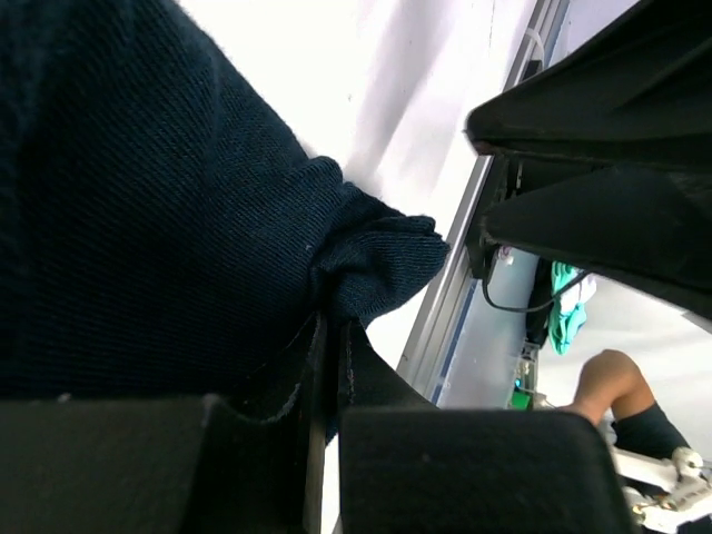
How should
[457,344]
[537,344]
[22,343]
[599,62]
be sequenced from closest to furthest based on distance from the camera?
1. [22,343]
2. [599,62]
3. [457,344]
4. [537,344]

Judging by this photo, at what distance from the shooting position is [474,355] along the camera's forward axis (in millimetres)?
392

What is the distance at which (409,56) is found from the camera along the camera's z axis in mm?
183

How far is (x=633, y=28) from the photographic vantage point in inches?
4.35

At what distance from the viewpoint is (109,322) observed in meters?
0.082

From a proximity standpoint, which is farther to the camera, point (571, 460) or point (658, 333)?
point (658, 333)

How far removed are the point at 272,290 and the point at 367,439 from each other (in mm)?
91

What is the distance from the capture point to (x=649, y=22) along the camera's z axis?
0.110 metres

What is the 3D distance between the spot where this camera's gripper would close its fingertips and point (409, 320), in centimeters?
10.0

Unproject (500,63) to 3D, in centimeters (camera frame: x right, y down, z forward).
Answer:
(10.3, -14.6, 30.6)

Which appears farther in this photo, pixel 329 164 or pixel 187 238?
pixel 329 164

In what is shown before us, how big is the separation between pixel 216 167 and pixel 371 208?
0.064 metres

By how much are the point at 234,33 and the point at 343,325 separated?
82 mm

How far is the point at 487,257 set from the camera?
0.328 meters

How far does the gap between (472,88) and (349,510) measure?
0.274 metres

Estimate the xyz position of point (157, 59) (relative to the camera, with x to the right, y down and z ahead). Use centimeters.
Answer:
(-3.5, -3.7, 7.6)

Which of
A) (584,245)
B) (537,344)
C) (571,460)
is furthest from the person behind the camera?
(537,344)

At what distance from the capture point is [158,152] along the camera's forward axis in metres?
0.080

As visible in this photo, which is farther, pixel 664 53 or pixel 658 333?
pixel 658 333

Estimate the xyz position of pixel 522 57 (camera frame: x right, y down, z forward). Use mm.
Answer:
(140, -177, 360)

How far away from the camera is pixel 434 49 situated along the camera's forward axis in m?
0.204

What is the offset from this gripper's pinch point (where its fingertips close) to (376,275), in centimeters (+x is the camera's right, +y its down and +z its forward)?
(1.3, -1.6, -0.5)

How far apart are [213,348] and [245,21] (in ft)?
0.262

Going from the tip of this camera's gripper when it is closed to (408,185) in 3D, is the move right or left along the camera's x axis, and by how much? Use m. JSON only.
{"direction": "right", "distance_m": 0.032}

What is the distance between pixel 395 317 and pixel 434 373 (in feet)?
0.313

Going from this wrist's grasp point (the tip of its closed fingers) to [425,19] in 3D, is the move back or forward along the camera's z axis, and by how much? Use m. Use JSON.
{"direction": "forward", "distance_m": 0.040}

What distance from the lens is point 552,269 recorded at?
0.670m
